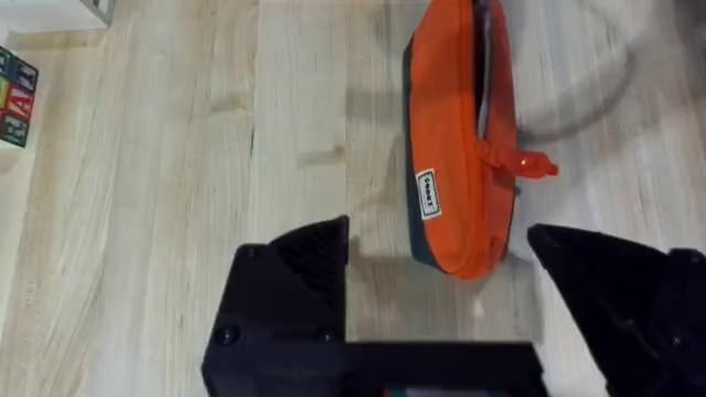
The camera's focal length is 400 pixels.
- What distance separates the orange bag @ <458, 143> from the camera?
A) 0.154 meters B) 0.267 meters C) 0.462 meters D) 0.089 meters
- B
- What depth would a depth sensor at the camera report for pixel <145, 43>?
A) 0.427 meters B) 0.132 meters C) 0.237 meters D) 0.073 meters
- A
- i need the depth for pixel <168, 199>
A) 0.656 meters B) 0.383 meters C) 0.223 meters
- B
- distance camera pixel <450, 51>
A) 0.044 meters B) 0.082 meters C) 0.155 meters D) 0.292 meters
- D
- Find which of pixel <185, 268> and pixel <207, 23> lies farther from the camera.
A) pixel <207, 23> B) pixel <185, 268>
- A
